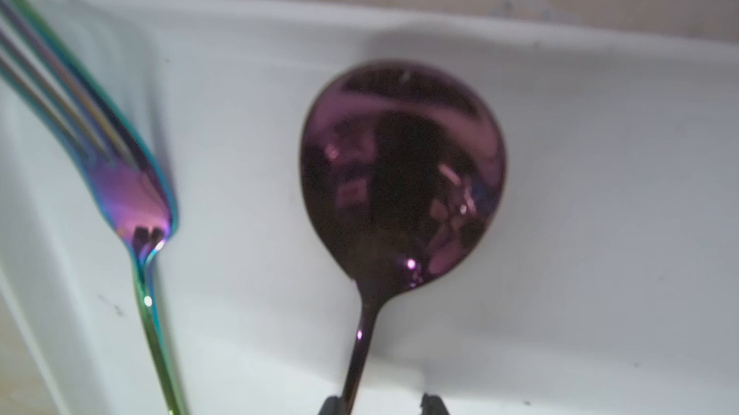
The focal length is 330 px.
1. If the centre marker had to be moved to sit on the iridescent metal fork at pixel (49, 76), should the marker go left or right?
Left.
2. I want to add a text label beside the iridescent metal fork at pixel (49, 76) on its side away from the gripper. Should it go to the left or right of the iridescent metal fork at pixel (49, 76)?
Left.
